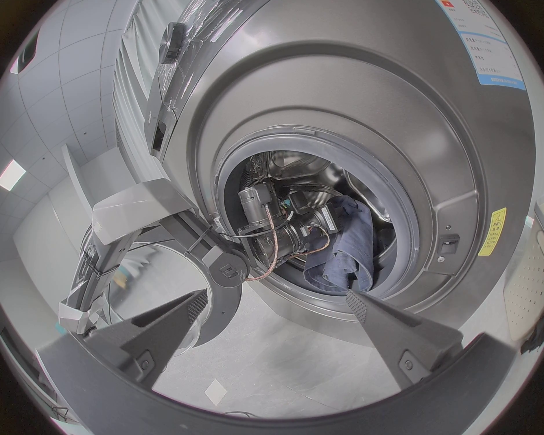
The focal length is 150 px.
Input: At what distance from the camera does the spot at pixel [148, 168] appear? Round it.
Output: 54 in
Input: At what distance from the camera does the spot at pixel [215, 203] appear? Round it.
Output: 12 in
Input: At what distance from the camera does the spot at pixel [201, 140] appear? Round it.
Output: 8 in
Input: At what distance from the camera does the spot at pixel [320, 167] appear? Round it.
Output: 16 in
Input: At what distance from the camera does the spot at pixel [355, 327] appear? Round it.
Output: 11 in
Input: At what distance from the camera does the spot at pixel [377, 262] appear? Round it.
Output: 9 in
